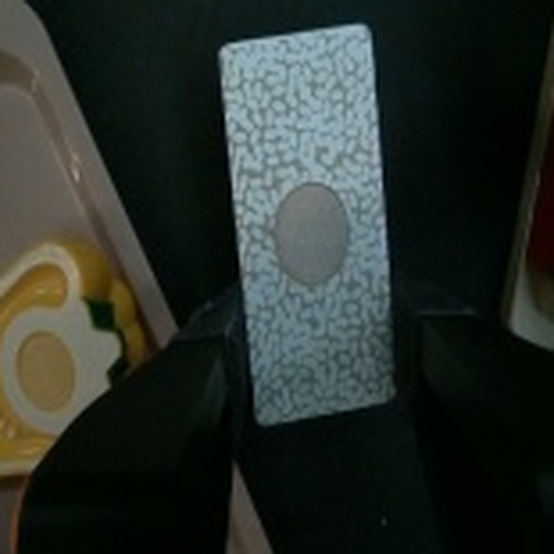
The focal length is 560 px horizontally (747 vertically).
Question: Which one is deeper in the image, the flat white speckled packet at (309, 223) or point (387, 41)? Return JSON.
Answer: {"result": "point (387, 41)"}

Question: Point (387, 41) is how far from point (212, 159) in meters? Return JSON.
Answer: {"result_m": 0.062}

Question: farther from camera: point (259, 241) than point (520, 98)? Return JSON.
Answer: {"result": false}

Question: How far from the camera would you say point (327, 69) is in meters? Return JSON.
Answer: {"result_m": 0.122}

